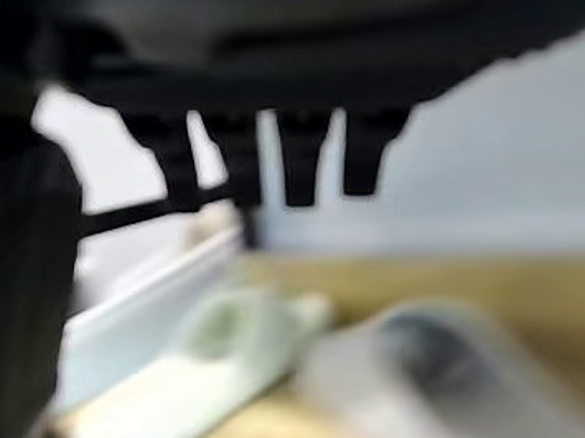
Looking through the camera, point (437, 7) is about five centimetres away.
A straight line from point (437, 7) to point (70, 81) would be five centimetres long.
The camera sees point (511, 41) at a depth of six centimetres.
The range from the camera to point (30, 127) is seven centimetres.
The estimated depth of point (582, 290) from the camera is thirty-four centimetres.
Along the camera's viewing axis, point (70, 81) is six centimetres out.
